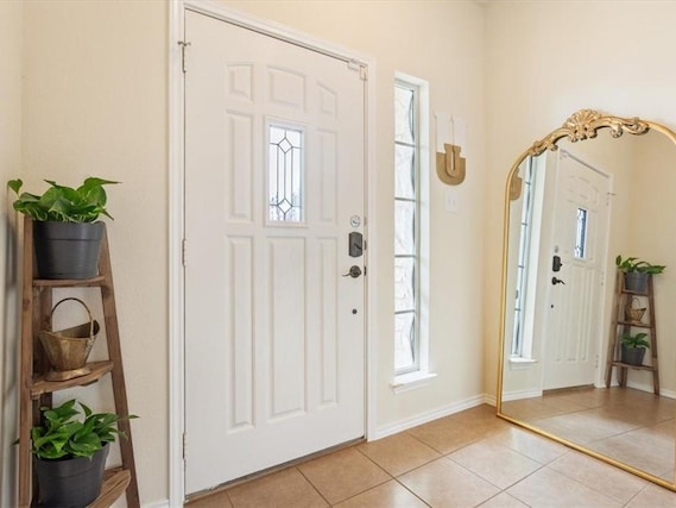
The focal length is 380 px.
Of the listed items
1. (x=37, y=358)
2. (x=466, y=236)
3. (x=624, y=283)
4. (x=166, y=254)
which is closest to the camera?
(x=37, y=358)

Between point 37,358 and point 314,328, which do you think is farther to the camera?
point 314,328

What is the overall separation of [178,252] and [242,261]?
290 millimetres

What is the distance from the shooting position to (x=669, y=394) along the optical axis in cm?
182

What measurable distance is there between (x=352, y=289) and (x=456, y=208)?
3.36 ft

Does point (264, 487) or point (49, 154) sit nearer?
point (49, 154)

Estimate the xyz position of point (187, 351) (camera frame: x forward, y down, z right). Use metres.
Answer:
(1.73, 0.44, -0.68)

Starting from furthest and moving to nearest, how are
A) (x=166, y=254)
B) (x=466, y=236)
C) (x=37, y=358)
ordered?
(x=466, y=236) > (x=166, y=254) > (x=37, y=358)

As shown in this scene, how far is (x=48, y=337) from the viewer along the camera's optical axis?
1305mm

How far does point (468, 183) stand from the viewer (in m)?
2.69

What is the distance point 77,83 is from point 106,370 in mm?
1105

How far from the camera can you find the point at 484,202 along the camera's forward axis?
279 cm

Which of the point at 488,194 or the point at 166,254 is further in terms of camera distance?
the point at 488,194

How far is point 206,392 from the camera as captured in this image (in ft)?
5.81

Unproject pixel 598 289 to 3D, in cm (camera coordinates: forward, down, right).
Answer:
(212, 20, 149)

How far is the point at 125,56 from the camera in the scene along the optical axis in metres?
1.59

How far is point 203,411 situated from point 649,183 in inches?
98.2

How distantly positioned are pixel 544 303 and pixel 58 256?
248 cm

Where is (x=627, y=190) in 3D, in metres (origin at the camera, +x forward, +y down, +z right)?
(1.99, -0.34, 1.57)

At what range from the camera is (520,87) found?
2553mm

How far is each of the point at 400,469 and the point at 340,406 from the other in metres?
0.45

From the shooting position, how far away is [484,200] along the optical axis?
2.79m

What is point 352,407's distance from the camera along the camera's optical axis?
2.19m
